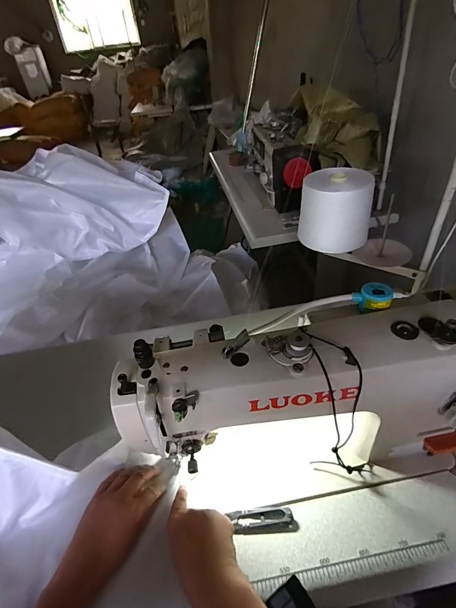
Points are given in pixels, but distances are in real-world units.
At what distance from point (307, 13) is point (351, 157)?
142.3 cm

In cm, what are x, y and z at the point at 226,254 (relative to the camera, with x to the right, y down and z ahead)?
(-1.0, -26.3, 167.4)

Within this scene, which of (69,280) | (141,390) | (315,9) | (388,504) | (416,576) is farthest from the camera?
(315,9)

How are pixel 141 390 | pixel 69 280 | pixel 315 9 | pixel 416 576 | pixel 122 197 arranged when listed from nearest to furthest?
pixel 141 390 < pixel 416 576 < pixel 69 280 < pixel 122 197 < pixel 315 9

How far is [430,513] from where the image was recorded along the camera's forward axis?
0.422m

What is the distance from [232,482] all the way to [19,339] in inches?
31.16

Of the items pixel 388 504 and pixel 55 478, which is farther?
pixel 388 504

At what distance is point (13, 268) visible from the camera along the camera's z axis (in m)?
1.074

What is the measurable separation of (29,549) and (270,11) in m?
2.803

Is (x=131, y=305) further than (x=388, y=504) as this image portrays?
Yes

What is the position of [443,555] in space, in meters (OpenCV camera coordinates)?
(0.264, 0.309, 0.386)

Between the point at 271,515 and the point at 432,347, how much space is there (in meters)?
0.305

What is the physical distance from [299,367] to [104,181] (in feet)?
3.406

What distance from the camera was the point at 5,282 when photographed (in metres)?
1.060

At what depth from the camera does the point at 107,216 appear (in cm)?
111.9

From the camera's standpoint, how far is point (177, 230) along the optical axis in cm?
154.9

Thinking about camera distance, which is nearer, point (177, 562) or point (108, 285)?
point (177, 562)

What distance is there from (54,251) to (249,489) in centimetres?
103.7

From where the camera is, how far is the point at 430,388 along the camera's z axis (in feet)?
1.264

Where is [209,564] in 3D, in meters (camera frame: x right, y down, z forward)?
(-0.019, 0.277, 0.335)

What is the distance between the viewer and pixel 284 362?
35.6cm

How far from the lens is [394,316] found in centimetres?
40.0

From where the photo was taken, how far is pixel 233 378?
1.155 feet
